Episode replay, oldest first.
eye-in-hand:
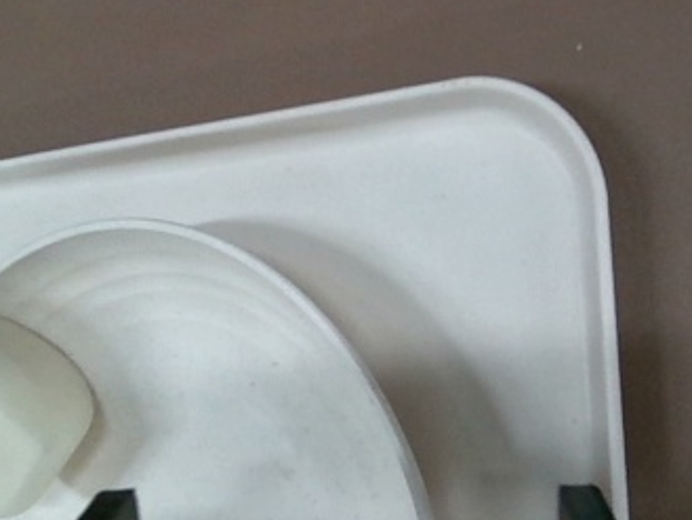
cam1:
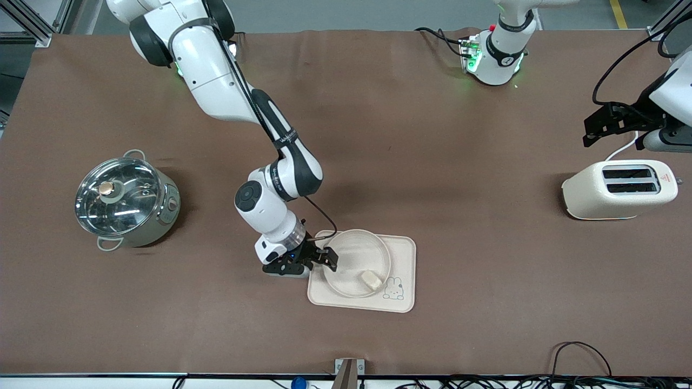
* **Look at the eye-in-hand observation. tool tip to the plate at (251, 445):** 2.3 inches
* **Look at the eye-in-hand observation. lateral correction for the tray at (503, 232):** right
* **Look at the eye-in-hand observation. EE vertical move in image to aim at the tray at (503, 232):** up
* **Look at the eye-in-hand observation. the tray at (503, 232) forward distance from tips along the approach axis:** 1.6 inches
